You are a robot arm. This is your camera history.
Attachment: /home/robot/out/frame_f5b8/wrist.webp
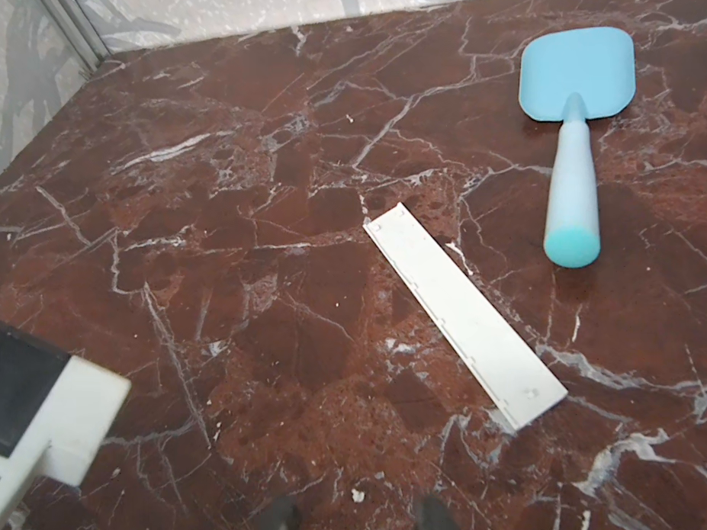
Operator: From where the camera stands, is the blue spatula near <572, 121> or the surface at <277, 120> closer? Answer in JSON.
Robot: {"estimate": "blue spatula near <572, 121>"}
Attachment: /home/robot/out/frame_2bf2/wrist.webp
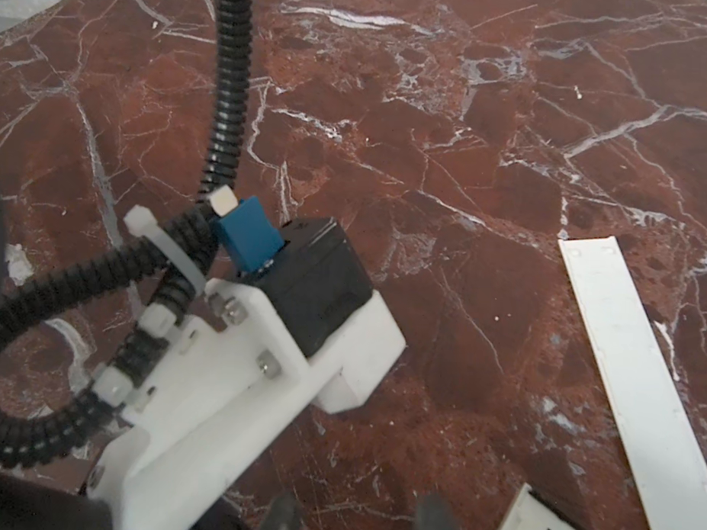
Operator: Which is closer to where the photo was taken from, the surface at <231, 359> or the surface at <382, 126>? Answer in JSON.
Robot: {"estimate": "surface at <231, 359>"}
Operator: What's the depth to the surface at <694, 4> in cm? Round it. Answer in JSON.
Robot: {"estimate_cm": 37}
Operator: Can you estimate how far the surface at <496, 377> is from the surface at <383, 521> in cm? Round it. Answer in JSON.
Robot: {"estimate_cm": 8}
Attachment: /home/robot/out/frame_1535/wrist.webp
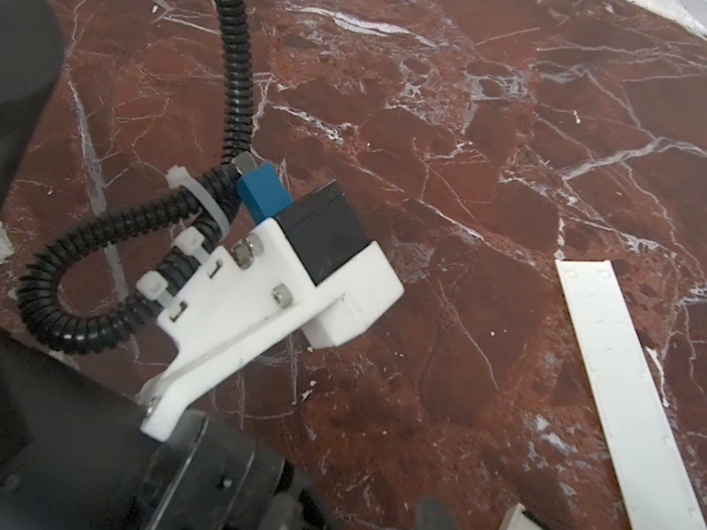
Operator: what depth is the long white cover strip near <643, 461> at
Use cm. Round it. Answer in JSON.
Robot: {"estimate_cm": 22}
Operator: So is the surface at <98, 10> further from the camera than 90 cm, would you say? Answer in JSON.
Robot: {"estimate": false}
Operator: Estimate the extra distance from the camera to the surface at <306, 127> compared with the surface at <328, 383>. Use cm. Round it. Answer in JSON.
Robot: {"estimate_cm": 9}
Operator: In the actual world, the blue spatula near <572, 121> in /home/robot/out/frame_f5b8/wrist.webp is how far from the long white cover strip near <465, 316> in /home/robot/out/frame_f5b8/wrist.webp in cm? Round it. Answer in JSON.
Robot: {"estimate_cm": 14}
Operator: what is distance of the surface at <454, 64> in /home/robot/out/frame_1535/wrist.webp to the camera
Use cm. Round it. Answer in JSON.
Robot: {"estimate_cm": 36}
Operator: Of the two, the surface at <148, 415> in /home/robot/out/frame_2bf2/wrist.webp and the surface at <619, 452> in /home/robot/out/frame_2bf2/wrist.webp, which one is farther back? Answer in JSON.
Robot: {"estimate": "surface at <619, 452> in /home/robot/out/frame_2bf2/wrist.webp"}
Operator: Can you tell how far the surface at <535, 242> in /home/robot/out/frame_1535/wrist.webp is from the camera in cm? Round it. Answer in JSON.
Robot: {"estimate_cm": 28}
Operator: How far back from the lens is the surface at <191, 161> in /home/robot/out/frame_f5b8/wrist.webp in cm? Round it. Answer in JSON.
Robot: {"estimate_cm": 45}
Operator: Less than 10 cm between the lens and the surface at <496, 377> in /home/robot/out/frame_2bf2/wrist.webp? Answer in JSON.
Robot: {"estimate": false}
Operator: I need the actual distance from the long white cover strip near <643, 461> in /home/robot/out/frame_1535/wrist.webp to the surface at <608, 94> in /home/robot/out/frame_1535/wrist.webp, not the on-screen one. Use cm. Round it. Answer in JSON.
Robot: {"estimate_cm": 24}
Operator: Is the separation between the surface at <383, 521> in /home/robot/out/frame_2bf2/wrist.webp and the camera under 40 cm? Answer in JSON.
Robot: {"estimate": true}
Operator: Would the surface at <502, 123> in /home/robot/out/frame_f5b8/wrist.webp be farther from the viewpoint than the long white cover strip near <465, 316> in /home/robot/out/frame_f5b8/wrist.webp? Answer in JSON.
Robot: {"estimate": true}
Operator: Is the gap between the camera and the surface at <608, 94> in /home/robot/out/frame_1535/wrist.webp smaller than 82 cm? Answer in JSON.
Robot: {"estimate": true}
